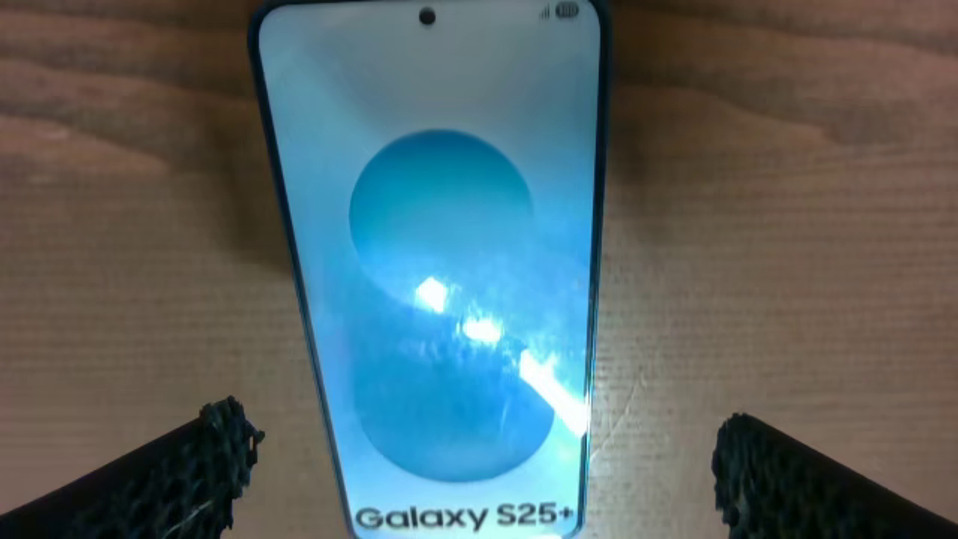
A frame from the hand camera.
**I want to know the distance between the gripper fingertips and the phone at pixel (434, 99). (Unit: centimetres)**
7.2

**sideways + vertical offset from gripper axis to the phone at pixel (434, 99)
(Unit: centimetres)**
left: 1.0; up: 5.9

